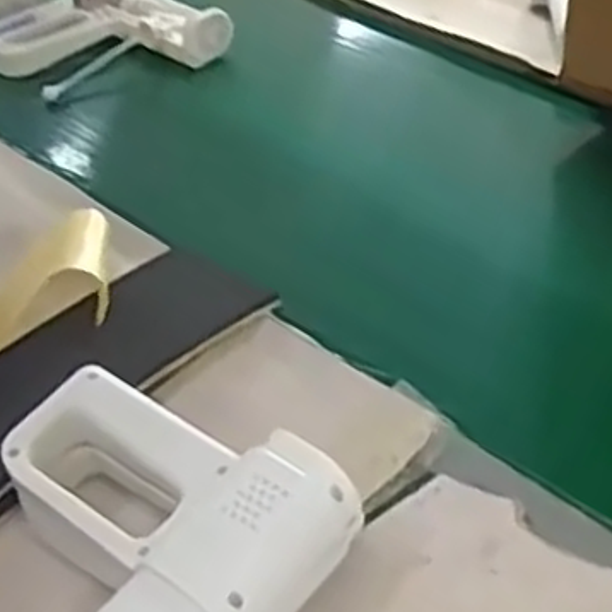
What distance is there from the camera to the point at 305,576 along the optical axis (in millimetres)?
550

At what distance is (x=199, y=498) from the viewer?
56.7cm

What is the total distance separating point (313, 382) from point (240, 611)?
22.0 centimetres

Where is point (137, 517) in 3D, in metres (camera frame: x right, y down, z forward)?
(-0.092, 0.116, 0.633)

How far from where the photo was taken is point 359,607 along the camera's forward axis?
560 mm

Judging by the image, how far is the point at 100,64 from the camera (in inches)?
44.38

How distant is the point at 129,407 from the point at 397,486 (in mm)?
161

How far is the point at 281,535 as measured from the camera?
529 millimetres

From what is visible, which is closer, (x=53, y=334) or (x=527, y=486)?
(x=527, y=486)

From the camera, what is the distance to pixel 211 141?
1559mm

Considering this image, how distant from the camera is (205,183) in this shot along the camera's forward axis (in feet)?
5.12

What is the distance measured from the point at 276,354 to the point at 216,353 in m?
0.04

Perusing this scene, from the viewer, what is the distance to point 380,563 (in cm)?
57.6

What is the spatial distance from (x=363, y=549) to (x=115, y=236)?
0.34 metres

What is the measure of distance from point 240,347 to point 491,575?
24.2cm

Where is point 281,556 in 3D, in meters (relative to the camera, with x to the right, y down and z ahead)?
(-0.011, 0.115, 0.529)

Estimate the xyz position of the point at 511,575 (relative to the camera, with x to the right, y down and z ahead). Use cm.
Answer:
(10.4, 13.6, 57.4)

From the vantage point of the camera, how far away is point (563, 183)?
1033mm

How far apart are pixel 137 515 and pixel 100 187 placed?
903 mm

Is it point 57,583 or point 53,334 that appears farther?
point 53,334
